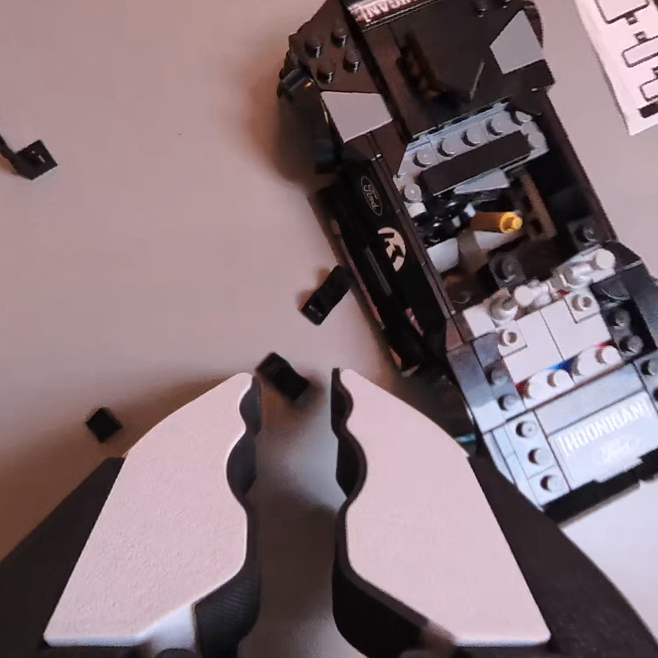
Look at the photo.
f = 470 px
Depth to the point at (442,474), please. 8.8 centimeters.
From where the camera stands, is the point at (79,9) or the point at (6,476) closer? The point at (6,476).
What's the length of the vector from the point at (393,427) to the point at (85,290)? 10.9 centimeters.
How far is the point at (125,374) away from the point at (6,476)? 4.8 centimeters.
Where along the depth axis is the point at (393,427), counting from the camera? 10.2 centimeters.
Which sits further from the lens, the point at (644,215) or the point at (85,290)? The point at (644,215).
